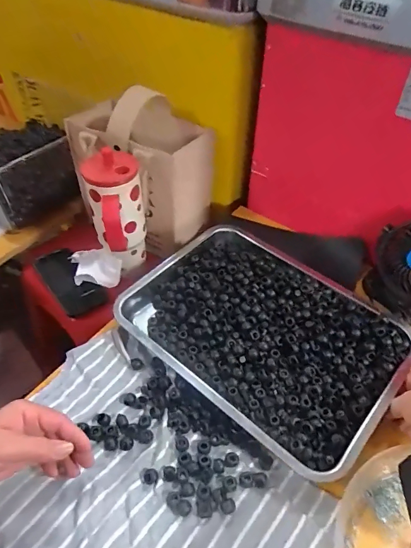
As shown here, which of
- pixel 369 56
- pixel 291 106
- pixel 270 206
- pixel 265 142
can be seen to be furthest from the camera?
pixel 270 206

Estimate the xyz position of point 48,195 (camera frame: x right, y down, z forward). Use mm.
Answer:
(-303, -151, 768)

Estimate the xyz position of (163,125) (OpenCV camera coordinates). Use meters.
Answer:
(-0.075, -0.266, 0.725)

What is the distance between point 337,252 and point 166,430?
1.268ft

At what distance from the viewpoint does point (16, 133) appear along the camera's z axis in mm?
812

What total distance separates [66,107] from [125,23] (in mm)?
294

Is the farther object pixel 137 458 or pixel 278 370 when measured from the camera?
pixel 278 370

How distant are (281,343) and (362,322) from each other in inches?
4.38

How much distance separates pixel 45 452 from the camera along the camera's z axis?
14.31 inches

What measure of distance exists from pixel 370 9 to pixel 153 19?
357 millimetres

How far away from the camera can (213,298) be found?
0.56m

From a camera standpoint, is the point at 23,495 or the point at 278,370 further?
the point at 278,370

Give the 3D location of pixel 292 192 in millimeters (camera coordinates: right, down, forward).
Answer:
(151, -142, 704)

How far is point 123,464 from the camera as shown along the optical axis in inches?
17.13

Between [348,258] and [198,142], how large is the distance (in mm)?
302

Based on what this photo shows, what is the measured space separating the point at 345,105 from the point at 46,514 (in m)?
0.61

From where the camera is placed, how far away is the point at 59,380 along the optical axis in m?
0.50

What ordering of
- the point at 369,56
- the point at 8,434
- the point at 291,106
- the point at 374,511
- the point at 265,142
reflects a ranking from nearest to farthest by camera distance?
the point at 8,434
the point at 374,511
the point at 369,56
the point at 291,106
the point at 265,142

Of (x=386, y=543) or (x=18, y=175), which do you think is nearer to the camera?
(x=386, y=543)

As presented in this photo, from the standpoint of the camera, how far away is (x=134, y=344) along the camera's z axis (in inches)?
21.36

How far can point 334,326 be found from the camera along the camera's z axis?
537 mm

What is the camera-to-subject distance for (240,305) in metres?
0.55

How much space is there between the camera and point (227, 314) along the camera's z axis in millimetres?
548
